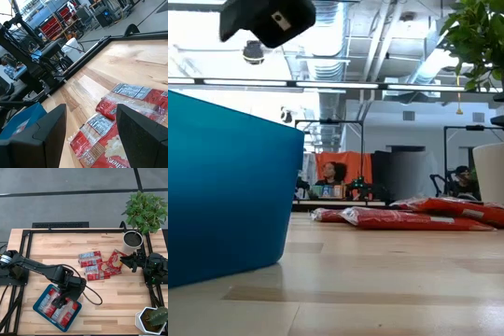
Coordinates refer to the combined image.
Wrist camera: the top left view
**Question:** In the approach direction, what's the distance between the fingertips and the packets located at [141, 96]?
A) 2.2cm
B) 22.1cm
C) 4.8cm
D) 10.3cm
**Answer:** B) 22.1cm

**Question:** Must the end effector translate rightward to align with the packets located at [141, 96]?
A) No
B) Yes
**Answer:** B) Yes

